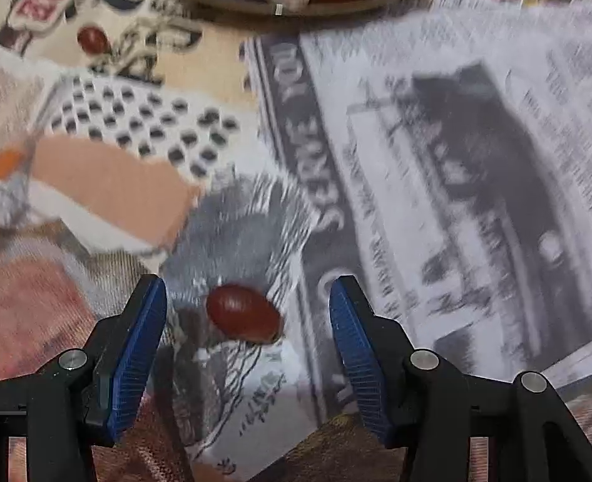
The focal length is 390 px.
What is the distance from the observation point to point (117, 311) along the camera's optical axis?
0.14 m

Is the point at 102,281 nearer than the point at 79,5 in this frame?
Yes

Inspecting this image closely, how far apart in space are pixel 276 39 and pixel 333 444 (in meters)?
0.21

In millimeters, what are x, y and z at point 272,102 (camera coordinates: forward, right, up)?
(191, -11, 71)

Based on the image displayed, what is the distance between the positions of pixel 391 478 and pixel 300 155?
0.14m

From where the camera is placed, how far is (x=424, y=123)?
185mm

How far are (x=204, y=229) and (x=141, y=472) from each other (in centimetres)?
10.0

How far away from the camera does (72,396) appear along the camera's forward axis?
2.42 inches

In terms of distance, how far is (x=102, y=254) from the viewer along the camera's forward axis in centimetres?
15.0

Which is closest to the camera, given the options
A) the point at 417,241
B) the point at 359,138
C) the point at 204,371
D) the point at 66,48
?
the point at 204,371

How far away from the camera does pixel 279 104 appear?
0.626 ft

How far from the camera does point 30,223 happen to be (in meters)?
0.16

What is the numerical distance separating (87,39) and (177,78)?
0.09 m

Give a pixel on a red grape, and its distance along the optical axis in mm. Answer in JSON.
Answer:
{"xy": [242, 313], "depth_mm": 136}

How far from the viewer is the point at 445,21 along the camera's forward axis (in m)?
0.21

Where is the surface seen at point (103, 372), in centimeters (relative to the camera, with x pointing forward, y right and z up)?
(6.9, -3.8, -2.8)

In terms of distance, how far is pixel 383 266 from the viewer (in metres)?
0.15

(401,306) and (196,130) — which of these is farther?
(196,130)

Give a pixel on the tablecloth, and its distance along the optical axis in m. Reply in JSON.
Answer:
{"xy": [476, 126], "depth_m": 0.182}
